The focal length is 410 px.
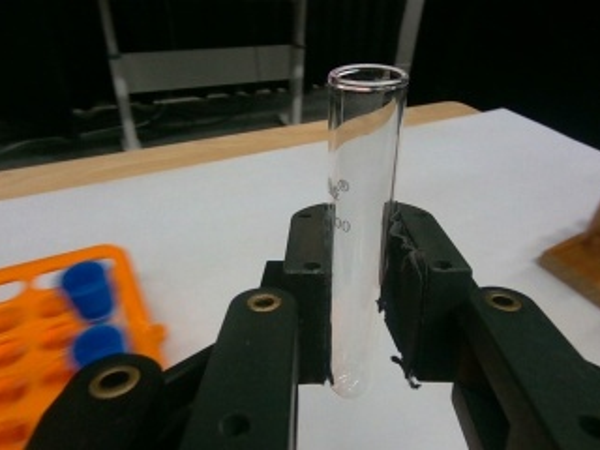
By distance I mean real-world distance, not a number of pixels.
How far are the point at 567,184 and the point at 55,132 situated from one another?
5.578 feet

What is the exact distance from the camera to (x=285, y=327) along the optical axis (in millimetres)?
65

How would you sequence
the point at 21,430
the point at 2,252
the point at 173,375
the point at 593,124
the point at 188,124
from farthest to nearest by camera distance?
the point at 188,124
the point at 593,124
the point at 2,252
the point at 21,430
the point at 173,375

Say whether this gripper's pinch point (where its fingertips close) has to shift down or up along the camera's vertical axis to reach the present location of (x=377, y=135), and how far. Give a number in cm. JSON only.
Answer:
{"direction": "up", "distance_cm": 2.3}

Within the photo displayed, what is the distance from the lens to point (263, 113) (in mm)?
2171

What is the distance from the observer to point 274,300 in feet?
0.235

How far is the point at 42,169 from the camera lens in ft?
1.483

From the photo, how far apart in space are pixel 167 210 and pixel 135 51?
167.4 centimetres

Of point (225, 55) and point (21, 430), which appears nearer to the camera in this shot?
point (21, 430)

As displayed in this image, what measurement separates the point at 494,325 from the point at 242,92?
7.950 feet

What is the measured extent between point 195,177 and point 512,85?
3.669 feet

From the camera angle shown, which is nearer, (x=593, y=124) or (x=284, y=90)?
(x=593, y=124)

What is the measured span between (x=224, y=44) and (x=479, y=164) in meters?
1.763

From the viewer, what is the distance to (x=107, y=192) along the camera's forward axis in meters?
0.391

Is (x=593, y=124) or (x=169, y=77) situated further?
(x=169, y=77)

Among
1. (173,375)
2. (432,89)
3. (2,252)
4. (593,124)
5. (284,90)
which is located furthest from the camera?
(284,90)

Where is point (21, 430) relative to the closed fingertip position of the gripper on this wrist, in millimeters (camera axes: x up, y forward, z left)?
(-75, 55, 127)

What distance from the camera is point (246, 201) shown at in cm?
39.2

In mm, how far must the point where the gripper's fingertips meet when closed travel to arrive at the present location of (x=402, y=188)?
332

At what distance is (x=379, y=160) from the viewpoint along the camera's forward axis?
0.234 ft

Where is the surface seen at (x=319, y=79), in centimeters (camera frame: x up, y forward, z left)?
(88.1, 246.6, -12.1)

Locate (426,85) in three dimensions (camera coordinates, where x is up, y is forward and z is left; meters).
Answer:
(0.532, 1.526, -0.482)

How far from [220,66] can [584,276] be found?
1.709 m

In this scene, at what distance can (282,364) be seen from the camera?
0.057m

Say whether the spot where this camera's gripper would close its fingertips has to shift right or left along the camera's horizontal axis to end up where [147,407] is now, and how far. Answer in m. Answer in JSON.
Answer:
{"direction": "left", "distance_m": 0.036}

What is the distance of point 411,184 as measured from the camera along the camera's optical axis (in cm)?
43.5

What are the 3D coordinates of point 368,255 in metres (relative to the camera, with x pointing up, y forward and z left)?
(-0.006, 0.085, -0.014)
